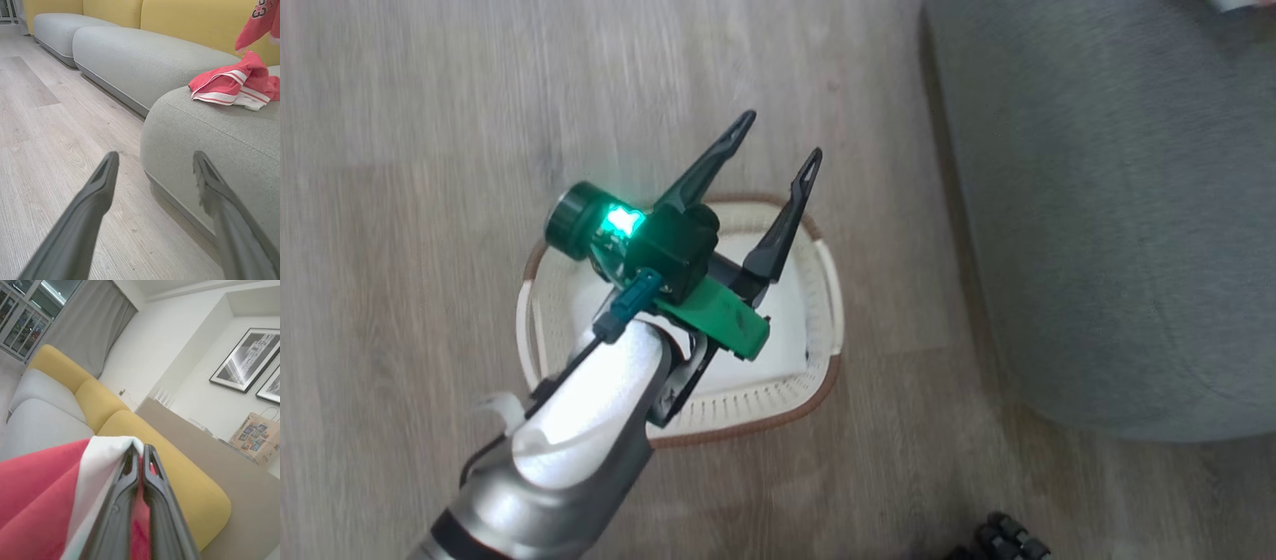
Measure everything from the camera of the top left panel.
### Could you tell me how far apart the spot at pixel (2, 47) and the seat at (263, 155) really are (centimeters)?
roughly 280.1 cm

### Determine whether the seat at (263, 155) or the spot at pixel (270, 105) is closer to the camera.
the seat at (263, 155)

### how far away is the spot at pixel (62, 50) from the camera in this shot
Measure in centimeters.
roughly 163.9 cm

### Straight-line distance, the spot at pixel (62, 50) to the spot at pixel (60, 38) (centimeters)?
roughly 9.3 cm

